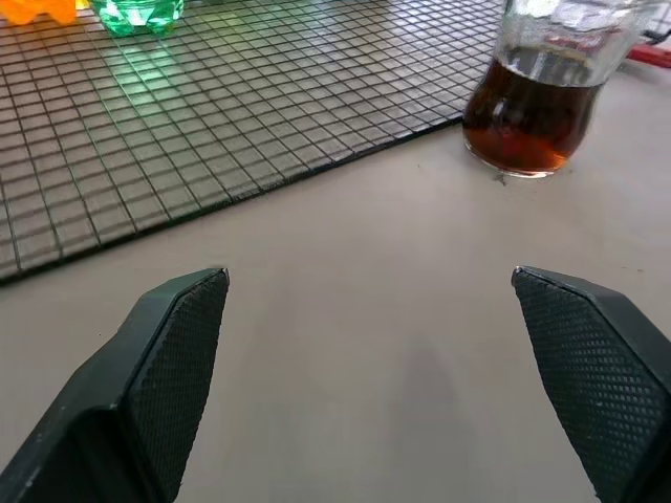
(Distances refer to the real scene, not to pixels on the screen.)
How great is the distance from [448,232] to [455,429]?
3.04 inches

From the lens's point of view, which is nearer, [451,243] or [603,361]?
[603,361]

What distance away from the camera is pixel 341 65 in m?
0.249

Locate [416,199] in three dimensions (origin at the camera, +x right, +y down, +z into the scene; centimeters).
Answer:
(3.4, -2.1, 17.3)

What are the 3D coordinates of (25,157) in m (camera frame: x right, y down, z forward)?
(-0.126, -0.038, 0.167)

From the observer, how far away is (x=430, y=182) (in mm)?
181

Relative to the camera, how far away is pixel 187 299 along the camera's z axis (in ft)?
0.258

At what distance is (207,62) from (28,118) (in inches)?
3.78

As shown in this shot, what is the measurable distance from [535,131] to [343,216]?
0.100 m

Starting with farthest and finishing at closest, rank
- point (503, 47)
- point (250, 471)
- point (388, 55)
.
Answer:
1. point (388, 55)
2. point (503, 47)
3. point (250, 471)

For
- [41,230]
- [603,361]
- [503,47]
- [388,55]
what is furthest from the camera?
[388,55]

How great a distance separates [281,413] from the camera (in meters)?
0.105

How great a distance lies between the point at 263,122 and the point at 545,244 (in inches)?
5.35

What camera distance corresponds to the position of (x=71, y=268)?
0.437 ft

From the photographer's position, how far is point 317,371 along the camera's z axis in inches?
4.53

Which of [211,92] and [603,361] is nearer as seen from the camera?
[603,361]

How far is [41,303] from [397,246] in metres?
0.116

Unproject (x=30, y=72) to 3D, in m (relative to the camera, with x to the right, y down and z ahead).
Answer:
(-0.158, -0.093, 0.214)

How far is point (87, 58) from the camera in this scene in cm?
23.0

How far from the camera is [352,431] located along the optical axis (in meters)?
0.106

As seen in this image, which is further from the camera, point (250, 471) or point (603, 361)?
point (250, 471)

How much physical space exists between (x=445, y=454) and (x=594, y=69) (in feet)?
0.534

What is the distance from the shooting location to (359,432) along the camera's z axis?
0.348 ft
